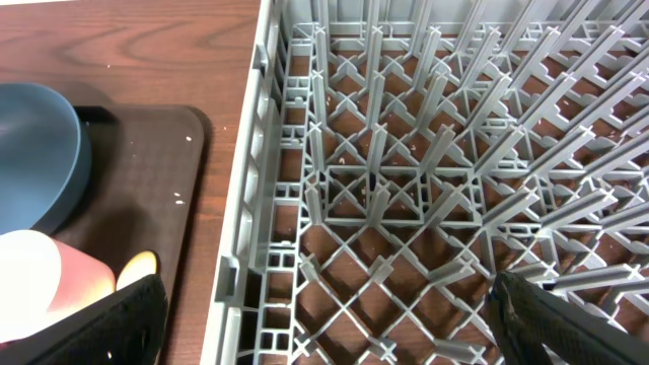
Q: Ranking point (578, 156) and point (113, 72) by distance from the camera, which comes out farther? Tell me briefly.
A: Point (113, 72) sits farther back.
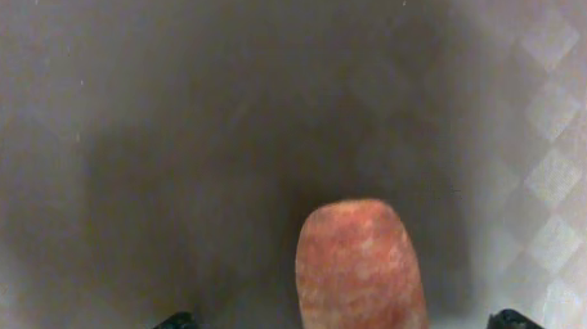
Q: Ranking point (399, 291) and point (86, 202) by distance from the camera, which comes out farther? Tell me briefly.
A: Point (86, 202) sits farther back.
